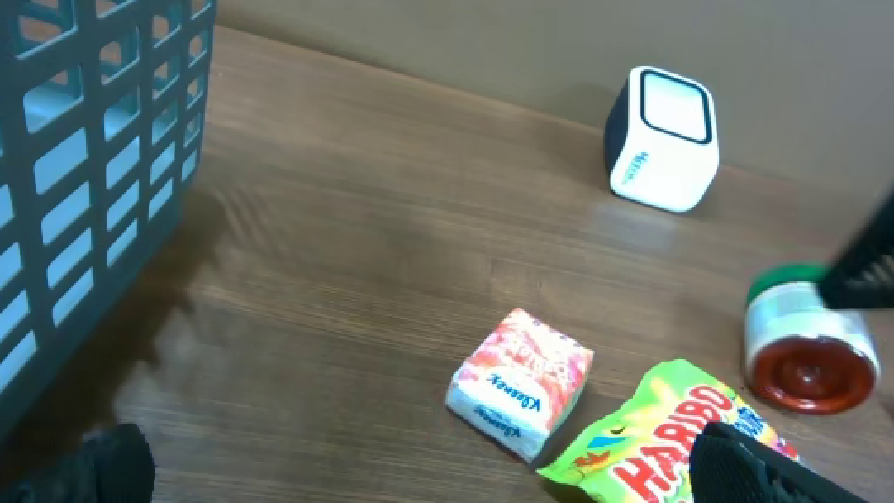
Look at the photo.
Question: From the camera's view, which of the two is not the leftmost: the small Kleenex pack near [521, 383] or the white barcode scanner near [661, 136]?
Answer: the white barcode scanner

Question: Suppose a lens blur is added that grows stronger with distance from the camera. Which of the white barcode scanner near [661, 136] or the small Kleenex pack near [521, 383] would be less blurred?
Answer: the small Kleenex pack

Question: Say someone nudges the Haribo bag near [666, 450] straight away from the middle of the picture. Would it slide left or right?
Answer: right

Question: Which side of the small Kleenex pack near [521, 383], left or right, should a spoon go if it must sit between the small Kleenex pack near [521, 383] and the white barcode scanner near [661, 136] in the picture?
Answer: right

Question: After a pan to centre the Haribo bag near [666, 450] that stops halfway, on which side of centre does the Haribo bag near [666, 450] remain, right or left?
Answer: right

Question: If a point cloud filter discards everything nearer than a cutoff distance, which of the white barcode scanner near [661, 136] or the small Kleenex pack near [521, 383] could survive while the other is cut?
Answer: the white barcode scanner

